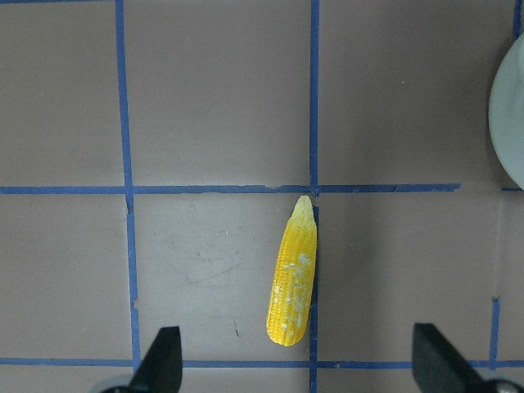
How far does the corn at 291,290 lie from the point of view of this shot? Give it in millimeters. Roughly 455 mm.
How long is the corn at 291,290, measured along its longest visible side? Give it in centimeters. Roughly 18.3 cm.
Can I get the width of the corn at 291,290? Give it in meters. Roughly 0.047 m.
